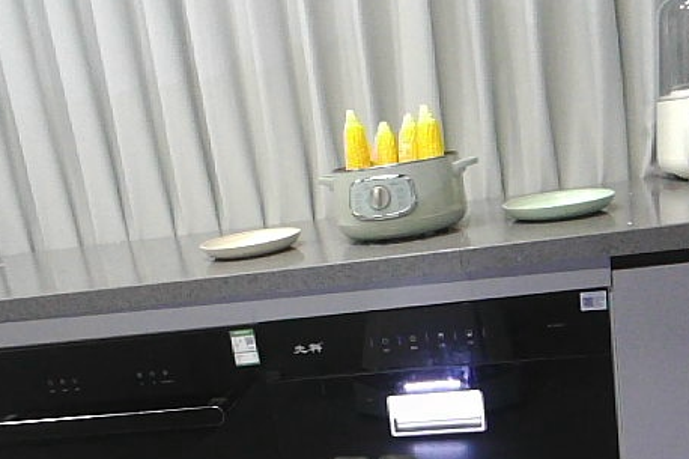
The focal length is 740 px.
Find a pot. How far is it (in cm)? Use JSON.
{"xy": [412, 197], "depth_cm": 129.0}
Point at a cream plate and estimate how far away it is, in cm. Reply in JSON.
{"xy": [256, 243], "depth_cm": 144.5}
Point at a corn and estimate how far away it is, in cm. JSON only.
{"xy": [355, 142], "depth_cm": 140.7}
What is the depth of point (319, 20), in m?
1.740
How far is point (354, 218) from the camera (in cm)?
133.2
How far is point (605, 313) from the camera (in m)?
1.190
